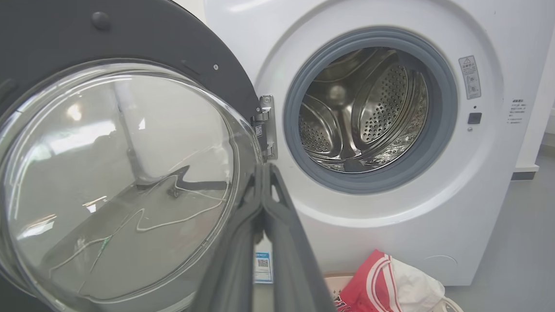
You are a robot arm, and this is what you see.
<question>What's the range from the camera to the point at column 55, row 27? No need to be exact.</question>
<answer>Around 201 millimetres</answer>
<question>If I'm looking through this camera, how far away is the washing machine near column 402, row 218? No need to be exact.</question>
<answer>Around 544 millimetres</answer>
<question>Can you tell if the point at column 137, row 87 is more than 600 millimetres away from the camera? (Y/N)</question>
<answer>N</answer>
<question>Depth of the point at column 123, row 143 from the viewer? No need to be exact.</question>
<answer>Around 260 millimetres</answer>
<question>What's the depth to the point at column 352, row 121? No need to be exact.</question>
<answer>Around 863 millimetres</answer>
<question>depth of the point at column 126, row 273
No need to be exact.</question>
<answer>Around 286 millimetres</answer>
